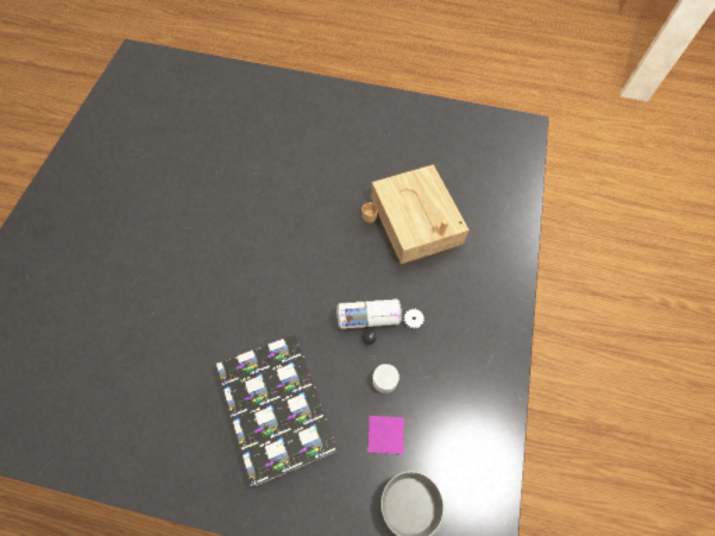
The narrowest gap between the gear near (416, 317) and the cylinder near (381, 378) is 99 mm.
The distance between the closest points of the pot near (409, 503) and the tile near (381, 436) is 41 mm.
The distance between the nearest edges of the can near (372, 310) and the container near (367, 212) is 217 mm.
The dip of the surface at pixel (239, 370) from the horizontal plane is 0°.
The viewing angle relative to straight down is 27°.
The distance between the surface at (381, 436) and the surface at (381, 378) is 109 mm.
